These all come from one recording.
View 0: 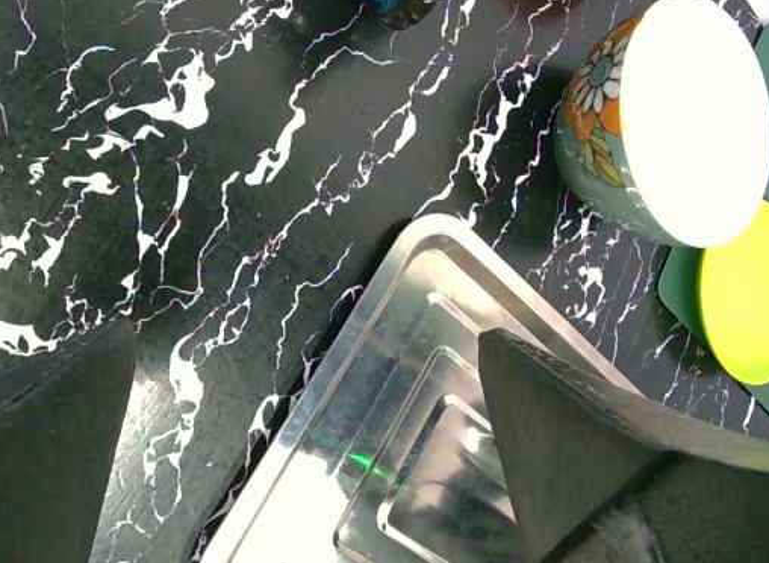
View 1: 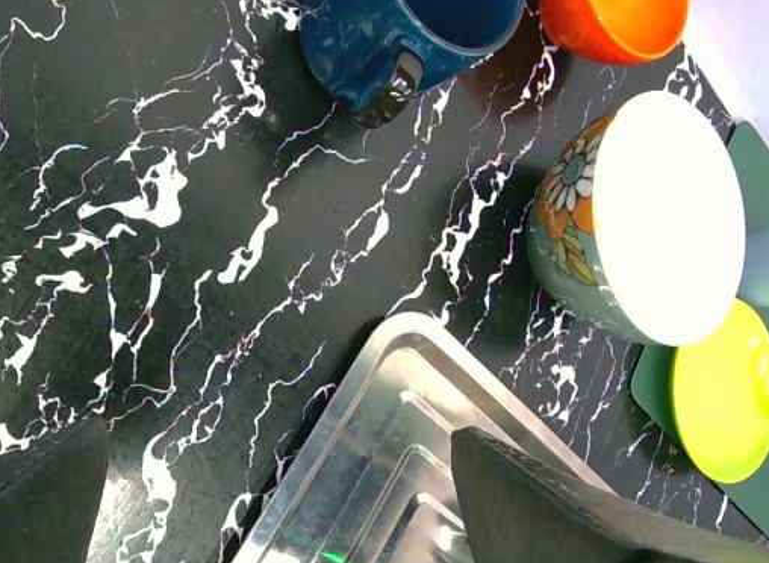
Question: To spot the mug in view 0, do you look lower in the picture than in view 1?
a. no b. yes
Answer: a

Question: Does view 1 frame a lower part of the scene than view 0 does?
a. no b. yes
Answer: a

